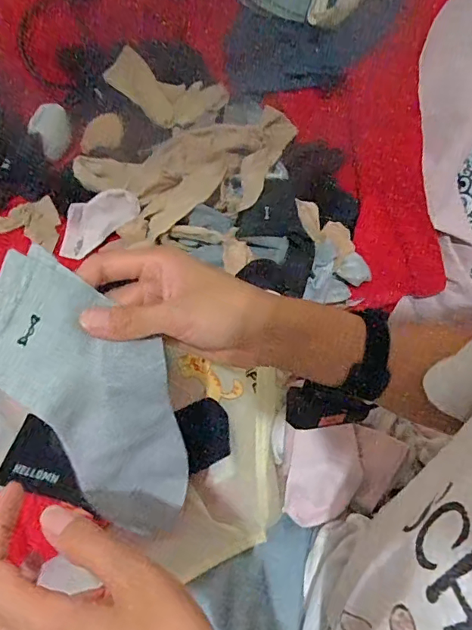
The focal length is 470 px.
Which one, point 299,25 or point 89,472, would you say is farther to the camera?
point 299,25

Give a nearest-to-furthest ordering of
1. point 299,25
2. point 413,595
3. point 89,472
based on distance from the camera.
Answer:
point 413,595, point 89,472, point 299,25

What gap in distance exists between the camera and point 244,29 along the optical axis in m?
0.739

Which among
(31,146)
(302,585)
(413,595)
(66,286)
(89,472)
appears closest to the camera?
(413,595)

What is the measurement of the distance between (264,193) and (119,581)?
0.522 metres

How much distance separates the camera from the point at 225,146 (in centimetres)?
67.4

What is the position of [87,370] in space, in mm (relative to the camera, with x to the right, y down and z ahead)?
(-97, 37, 310)

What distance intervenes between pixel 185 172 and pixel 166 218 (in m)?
0.073

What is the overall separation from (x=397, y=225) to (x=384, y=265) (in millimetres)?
53

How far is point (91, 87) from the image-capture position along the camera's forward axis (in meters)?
0.781

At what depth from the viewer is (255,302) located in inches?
13.17

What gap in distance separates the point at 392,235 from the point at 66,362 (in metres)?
0.460

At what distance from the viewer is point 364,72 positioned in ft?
2.206

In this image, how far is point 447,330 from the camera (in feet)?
2.088

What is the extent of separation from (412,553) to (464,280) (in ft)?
1.529

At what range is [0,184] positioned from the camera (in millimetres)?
735

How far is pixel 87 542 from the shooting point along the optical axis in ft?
0.862

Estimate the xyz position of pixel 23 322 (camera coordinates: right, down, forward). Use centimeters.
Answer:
(-13.6, 0.5, 30.2)

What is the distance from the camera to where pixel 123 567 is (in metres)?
0.255

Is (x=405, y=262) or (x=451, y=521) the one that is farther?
(x=405, y=262)

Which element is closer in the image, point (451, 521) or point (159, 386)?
point (451, 521)

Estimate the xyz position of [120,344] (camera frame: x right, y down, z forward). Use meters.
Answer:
(-0.078, 0.020, 0.319)

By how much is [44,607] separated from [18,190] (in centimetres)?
67.1
